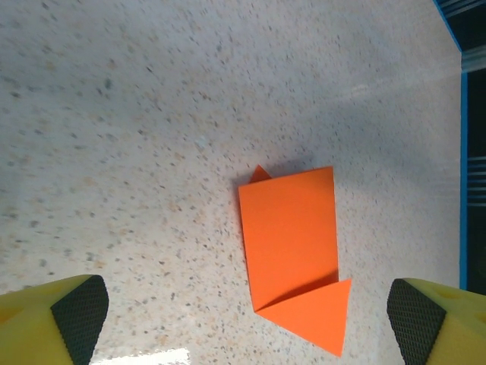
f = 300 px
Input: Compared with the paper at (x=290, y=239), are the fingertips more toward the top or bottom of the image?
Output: bottom
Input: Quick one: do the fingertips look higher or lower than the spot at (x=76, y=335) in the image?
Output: higher
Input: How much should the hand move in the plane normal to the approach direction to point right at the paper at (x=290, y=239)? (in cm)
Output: right 3 and down 7
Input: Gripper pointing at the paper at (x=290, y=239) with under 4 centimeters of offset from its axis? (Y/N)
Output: N
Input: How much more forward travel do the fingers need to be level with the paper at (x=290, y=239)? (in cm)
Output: 12
